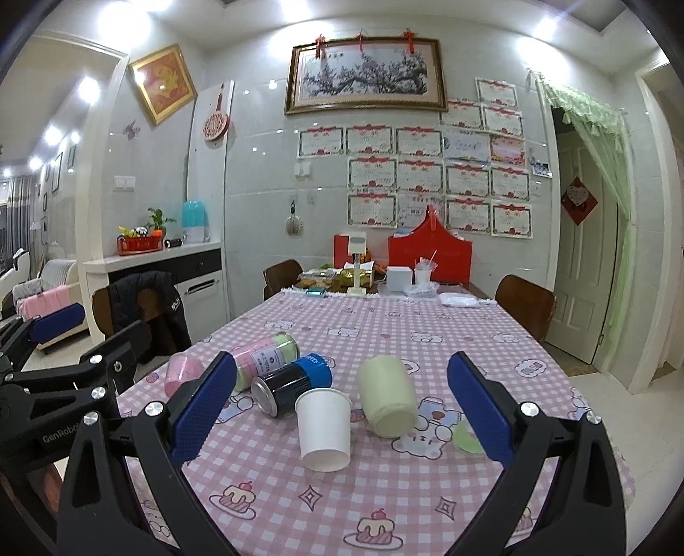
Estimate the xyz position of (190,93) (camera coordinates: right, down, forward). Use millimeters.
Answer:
(-1100, -1370, 1346)

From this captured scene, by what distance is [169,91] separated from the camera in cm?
115.1

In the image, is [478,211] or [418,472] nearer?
[418,472]

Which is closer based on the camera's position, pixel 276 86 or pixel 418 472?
pixel 418 472

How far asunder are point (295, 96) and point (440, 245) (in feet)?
4.027

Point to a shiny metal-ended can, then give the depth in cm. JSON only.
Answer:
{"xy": [290, 382], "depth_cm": 33.8}

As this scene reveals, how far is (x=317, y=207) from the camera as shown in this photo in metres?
1.459

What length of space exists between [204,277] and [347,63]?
5.235 feet

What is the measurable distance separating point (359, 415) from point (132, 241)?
1307mm

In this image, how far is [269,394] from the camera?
1.037ft

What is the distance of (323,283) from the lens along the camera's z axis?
109.2 centimetres

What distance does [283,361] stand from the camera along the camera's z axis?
433mm

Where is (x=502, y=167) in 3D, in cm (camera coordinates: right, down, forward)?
(91.3, -62.8, 118.4)

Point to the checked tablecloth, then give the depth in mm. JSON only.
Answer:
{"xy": [384, 504], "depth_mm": 195}

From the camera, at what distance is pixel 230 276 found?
1668mm

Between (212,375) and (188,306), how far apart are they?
1.498 metres

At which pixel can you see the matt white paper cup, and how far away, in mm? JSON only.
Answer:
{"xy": [323, 427], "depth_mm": 255}

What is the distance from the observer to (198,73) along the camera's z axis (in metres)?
1.353

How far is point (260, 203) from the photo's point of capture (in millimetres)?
1524

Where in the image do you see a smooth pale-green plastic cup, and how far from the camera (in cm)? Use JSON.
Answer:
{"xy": [387, 395], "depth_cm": 29.7}

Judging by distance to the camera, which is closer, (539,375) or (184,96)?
(539,375)
